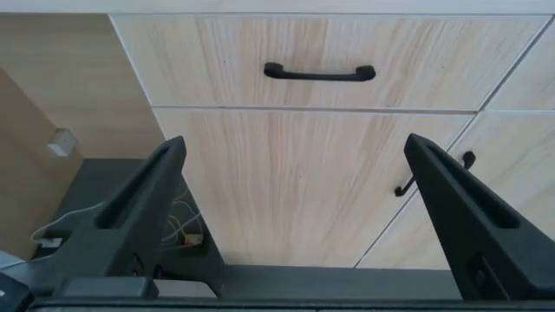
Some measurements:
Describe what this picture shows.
Two dark gripper fingers are in front of light wood-grain cabinet fronts with handles, with some cables on a dark surface at the lower left.
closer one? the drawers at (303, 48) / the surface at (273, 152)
It looks like the drawers at (303, 48) is nearer.
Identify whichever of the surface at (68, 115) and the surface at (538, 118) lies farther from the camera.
The surface at (68, 115) is farther.
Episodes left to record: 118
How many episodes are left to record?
118 episodes
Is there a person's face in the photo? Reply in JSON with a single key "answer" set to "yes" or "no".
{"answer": "no"}
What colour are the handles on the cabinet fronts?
Black
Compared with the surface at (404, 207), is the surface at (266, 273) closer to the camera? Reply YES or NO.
NO.
